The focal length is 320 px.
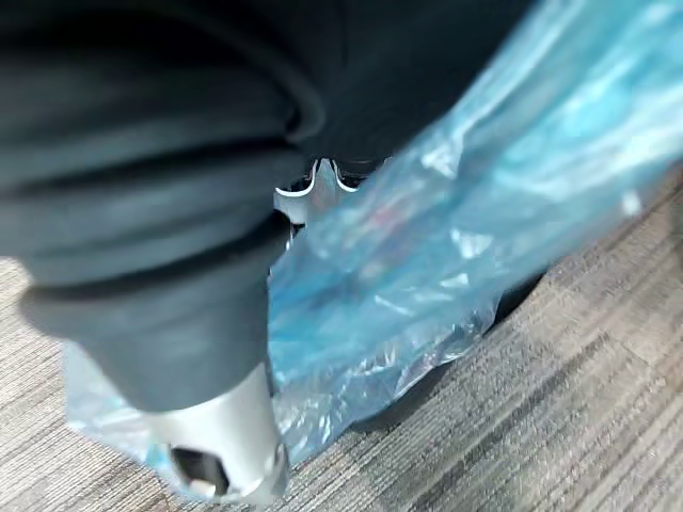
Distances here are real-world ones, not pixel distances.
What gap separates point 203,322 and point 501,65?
0.255 ft

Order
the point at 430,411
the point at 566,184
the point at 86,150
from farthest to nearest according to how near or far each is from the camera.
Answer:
the point at 430,411 > the point at 566,184 > the point at 86,150

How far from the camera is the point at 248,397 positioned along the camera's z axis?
76 mm

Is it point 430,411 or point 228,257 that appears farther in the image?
point 430,411

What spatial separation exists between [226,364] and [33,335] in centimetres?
55.0

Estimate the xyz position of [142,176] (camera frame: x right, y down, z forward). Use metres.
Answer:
(-0.029, -0.014, 0.049)

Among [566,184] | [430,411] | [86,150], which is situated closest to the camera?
[86,150]

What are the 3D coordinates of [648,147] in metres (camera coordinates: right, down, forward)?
(0.060, -0.023, 0.060)

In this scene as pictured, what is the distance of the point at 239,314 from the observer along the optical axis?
0.216 ft

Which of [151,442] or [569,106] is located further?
[151,442]

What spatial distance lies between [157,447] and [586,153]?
0.112m

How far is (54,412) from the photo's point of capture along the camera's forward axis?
1.256 ft

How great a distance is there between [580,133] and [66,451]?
513mm

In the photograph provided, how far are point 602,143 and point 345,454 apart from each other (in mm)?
328

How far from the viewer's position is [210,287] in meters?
0.058

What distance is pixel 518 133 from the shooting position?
0.066 m

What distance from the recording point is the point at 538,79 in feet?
0.200

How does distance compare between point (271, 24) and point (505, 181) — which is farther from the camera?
point (505, 181)

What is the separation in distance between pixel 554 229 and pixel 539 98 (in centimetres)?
2.9

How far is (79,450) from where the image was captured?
14.10 inches

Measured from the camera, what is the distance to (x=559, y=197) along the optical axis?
68mm

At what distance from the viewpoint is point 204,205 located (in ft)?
0.180

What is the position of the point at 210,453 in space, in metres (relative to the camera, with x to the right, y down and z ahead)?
(-0.029, 0.044, 0.076)
